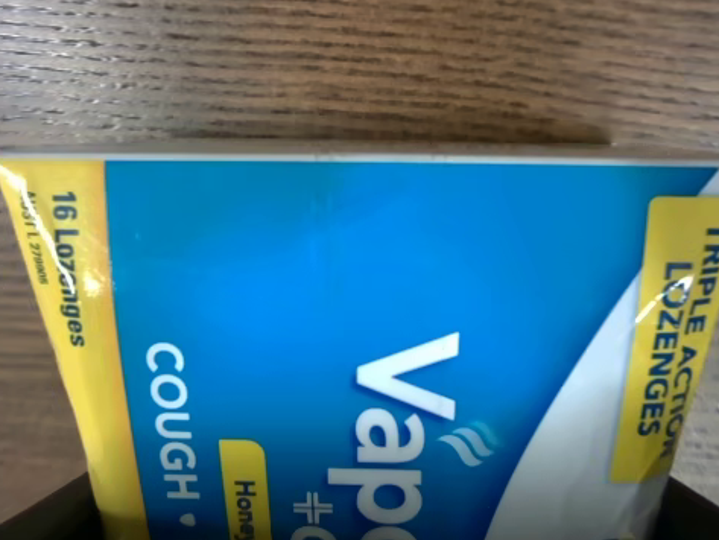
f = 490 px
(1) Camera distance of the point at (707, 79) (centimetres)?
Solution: 7.3
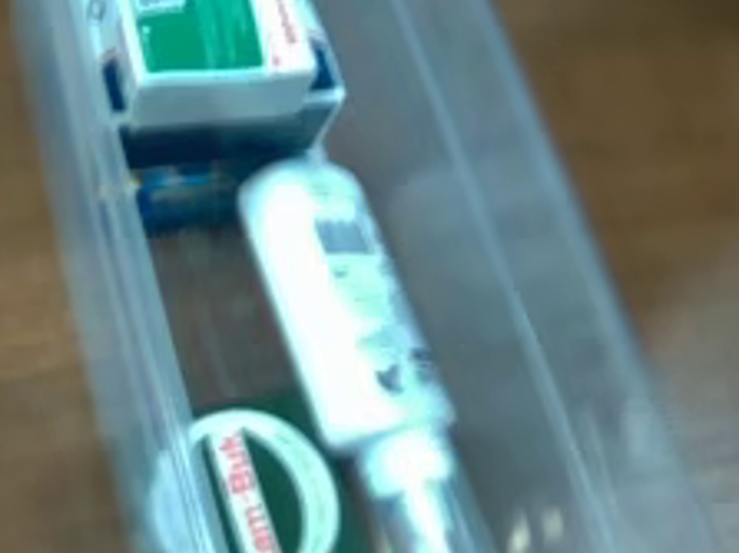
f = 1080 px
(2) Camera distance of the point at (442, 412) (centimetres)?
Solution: 34.5
